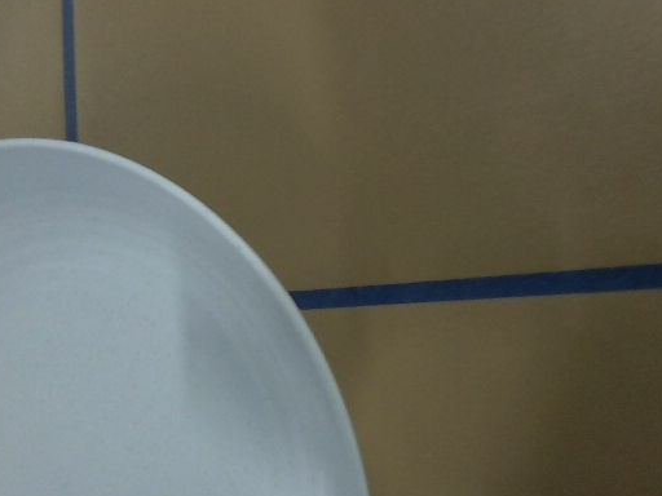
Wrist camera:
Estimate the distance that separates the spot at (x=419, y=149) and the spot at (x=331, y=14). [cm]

8.7 centimetres

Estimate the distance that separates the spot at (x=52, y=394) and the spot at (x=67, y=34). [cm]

27.9 centimetres

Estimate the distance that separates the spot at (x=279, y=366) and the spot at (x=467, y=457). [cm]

13.9 centimetres

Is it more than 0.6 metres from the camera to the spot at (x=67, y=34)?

no

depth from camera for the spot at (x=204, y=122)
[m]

0.336 metres

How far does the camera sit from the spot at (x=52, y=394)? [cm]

19.6 centimetres

